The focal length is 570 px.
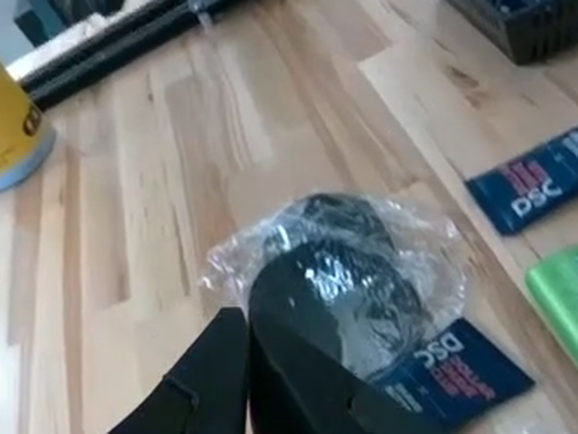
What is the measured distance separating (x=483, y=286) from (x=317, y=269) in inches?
3.43

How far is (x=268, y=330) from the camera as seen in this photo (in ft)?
0.309

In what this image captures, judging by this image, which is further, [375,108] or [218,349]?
[375,108]

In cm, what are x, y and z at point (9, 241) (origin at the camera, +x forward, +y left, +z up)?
(50.3, 26.6, -2.3)

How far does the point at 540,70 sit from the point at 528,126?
0.169ft

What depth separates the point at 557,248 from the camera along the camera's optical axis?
0.318 m

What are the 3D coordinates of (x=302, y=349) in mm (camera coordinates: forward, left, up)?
(86, -2, -20)

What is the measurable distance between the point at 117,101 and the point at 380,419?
1.894 ft

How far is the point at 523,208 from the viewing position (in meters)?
0.331

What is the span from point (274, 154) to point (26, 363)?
24.8 centimetres

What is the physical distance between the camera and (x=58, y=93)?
2.090ft

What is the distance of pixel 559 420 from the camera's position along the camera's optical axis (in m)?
0.263

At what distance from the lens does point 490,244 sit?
0.333 meters

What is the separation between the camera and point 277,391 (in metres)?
0.076

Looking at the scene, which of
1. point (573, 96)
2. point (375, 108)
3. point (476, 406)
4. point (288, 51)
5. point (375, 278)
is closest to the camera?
point (476, 406)

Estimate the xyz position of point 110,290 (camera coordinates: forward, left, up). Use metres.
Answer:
(0.414, 0.136, -0.056)

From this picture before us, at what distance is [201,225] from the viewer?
0.423 m

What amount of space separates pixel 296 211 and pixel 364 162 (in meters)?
0.065

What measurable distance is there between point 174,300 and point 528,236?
0.718ft

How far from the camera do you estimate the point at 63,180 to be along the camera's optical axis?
53.5 centimetres

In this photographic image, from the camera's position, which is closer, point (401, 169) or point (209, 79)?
point (401, 169)

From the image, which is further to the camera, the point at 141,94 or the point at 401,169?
the point at 141,94

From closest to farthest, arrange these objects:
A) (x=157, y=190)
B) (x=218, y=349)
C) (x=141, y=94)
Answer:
(x=218, y=349)
(x=157, y=190)
(x=141, y=94)
